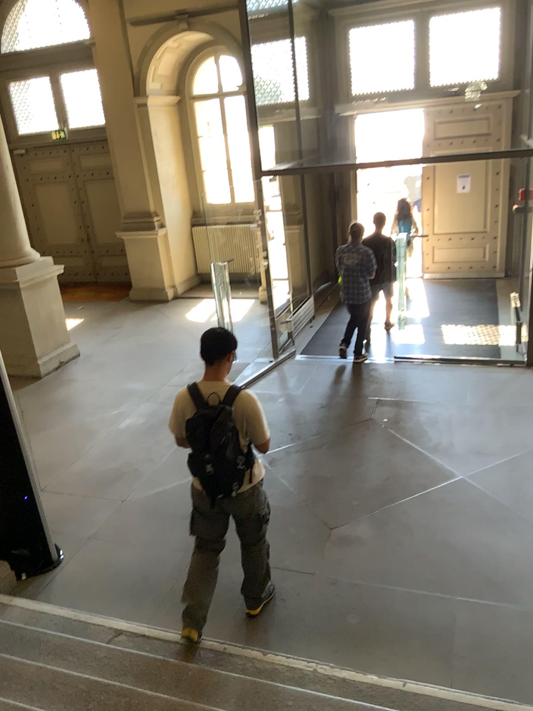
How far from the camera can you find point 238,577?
3.95 m

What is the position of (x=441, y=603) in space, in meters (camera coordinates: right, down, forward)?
(1.07, 1.54, 3.57)

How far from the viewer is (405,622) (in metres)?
3.46

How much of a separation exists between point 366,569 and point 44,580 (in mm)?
2172

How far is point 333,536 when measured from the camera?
4.23 meters

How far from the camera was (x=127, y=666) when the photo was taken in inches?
116

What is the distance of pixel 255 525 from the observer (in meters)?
3.46

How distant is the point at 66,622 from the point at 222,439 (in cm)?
153

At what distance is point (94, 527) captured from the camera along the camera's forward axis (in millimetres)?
4547

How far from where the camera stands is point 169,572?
13.4 feet

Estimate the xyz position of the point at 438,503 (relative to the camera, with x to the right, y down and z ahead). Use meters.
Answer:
(1.31, 1.17, 4.46)

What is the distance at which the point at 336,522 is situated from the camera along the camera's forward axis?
4379mm

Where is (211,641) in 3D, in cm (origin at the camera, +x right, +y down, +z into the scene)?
(-30, 163, 328)

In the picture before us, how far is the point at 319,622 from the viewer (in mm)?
3512
